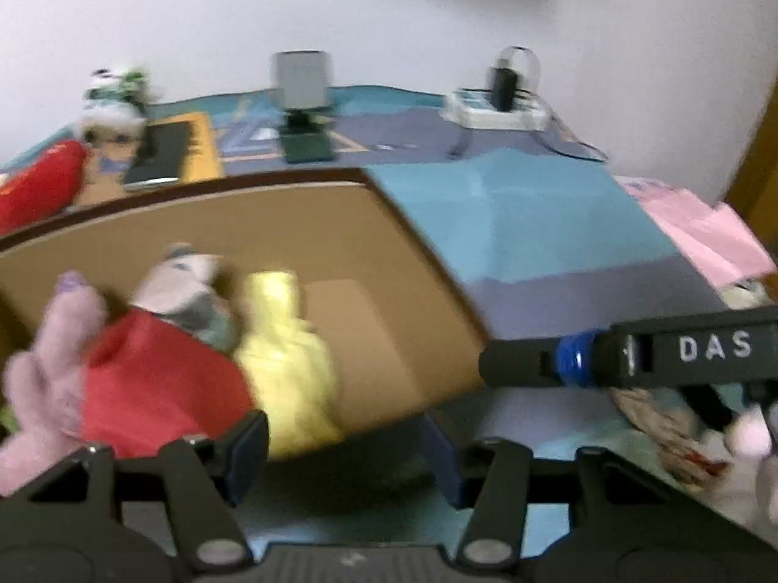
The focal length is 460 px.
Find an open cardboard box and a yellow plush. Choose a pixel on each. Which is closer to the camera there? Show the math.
Open cardboard box: pixel (196, 220), depth ≈ 31.9 cm
Yellow plush: pixel (287, 367), depth ≈ 27.6 cm
Depths: 27.6 < 31.9
Closer to the camera: yellow plush
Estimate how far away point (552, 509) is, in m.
0.265
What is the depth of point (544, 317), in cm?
39.0
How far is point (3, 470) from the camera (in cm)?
18.8
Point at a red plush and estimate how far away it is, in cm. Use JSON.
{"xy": [24, 195], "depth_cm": 40.1}
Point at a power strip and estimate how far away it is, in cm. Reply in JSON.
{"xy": [494, 116], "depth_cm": 64.0}
